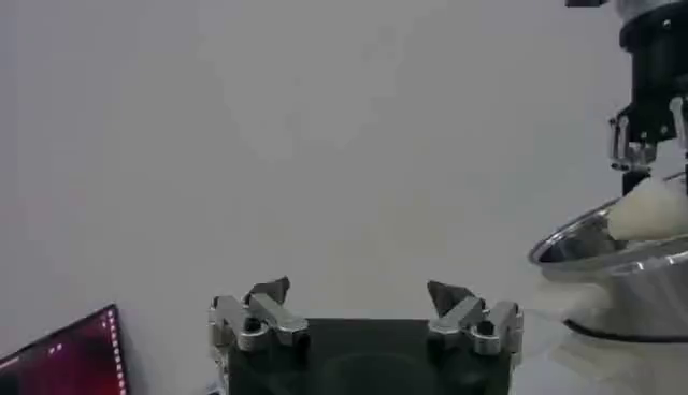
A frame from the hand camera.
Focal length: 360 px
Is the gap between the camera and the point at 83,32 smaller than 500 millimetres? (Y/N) N
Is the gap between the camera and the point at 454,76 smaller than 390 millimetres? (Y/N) N
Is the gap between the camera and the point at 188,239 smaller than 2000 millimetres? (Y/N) Y
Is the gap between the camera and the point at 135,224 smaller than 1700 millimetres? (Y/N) Y
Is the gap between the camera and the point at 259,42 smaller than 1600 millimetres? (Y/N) Y
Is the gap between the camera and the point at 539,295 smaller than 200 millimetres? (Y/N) N
